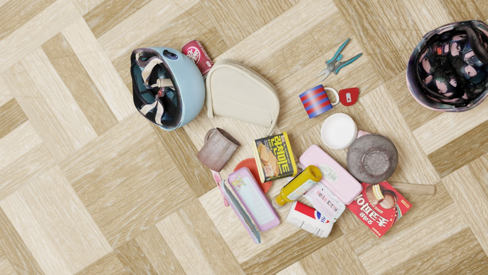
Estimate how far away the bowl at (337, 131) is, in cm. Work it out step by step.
Edge pixels: (320, 131), (357, 131)
True size ≈ 10.8 cm
Size in pixels = 357 − 320 = 37 px
Focal length ≈ 400 px
Distance from the camera = focal length × true size / size in pixels = 400 × 10.8 / 37 = 116.8 cm
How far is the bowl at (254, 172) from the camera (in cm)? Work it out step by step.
Edge pixels: (237, 163), (270, 187)
True size ≈ 12.3 cm
Size in pixels = √((270 − 237)² + (187 − 163)²) = 41 px
Distance from the camera = focal length × true size / size in pixels = 400 × 12.3 / 41 = 120.0 cm
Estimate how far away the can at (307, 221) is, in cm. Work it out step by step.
Edge pixels: (289, 209), (331, 229)
True size ≈ 13.9 cm
Size in pixels = √((331 − 289)² + (229 − 209)²) = 47 px
Distance from the camera = focal length × true size / size in pixels = 400 × 13.9 / 47 = 118.3 cm
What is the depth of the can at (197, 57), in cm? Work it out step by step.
Edge pixels: (186, 43), (209, 71)
True size ≈ 10.8 cm
Size in pixels = √((209 − 186)² + (71 − 43)²) = 36 px
Distance from the camera = focal length × true size / size in pixels = 400 × 10.8 / 36 = 120.0 cm
